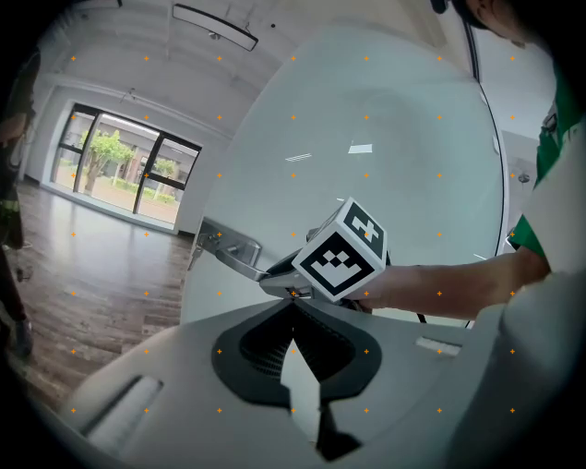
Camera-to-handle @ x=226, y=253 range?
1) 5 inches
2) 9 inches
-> 2) 9 inches
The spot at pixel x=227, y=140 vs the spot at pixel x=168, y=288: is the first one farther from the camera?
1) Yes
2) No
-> 1) Yes
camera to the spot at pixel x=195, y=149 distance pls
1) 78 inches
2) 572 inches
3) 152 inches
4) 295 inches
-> 1) 78 inches
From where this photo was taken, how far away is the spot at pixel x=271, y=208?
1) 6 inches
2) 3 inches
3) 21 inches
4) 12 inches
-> 4) 12 inches
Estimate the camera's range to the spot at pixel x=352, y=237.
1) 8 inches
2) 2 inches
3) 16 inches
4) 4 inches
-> 4) 4 inches
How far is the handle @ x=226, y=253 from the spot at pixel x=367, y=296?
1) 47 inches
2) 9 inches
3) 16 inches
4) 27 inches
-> 2) 9 inches
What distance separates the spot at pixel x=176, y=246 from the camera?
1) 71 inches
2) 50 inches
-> 1) 71 inches
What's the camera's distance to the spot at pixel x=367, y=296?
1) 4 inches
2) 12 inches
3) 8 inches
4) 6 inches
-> 4) 6 inches
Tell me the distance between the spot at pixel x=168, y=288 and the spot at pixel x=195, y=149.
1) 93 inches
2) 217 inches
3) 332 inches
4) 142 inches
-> 1) 93 inches
